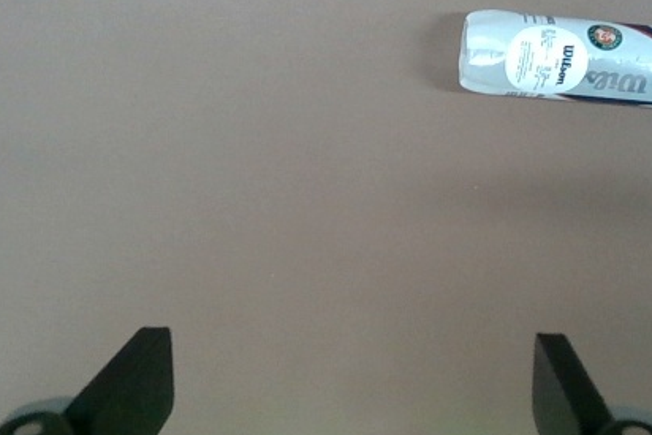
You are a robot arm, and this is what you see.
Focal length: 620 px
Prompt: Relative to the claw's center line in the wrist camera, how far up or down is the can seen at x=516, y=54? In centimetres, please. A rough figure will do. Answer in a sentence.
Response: Offset is 10 cm up.

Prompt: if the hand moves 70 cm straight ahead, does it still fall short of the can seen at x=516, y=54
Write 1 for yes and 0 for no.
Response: 0

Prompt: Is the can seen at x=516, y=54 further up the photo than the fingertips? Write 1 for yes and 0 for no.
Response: 1.

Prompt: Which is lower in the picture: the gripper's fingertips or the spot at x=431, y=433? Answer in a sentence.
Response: In the picture, the spot at x=431, y=433 appears lower than the gripper's fingertips.

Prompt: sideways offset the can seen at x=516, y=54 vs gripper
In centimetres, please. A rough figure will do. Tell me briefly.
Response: Probably 12 cm right.

